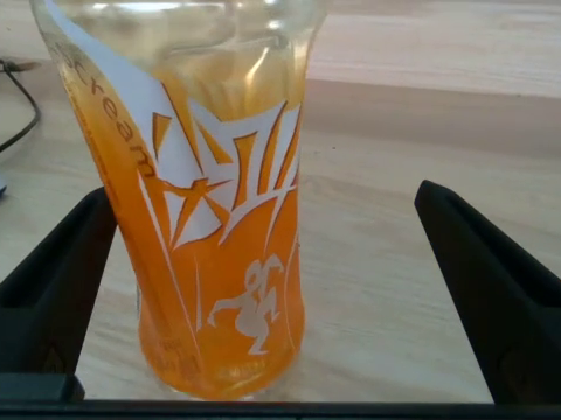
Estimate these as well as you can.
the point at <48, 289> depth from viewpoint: 7.4 centimetres
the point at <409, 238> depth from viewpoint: 26.0 centimetres
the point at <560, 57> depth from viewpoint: 40.2 centimetres
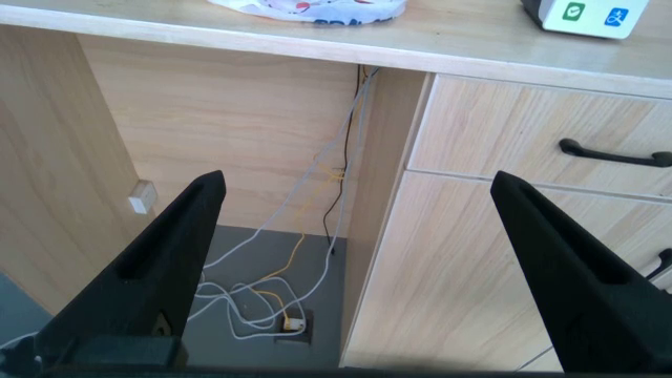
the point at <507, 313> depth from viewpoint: 68.5 centimetres
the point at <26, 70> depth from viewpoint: 76.4 centimetres
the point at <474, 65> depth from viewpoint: 33.7 centimetres
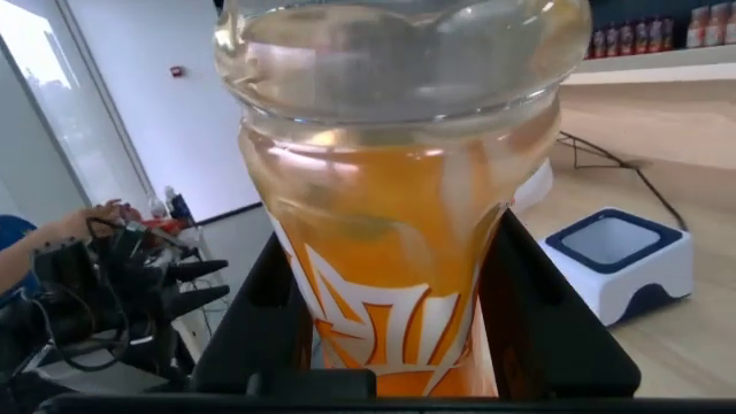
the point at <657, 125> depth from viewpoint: 65.7 centimetres
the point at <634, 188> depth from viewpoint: 61.8 centimetres
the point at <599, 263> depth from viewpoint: 35.0 centimetres
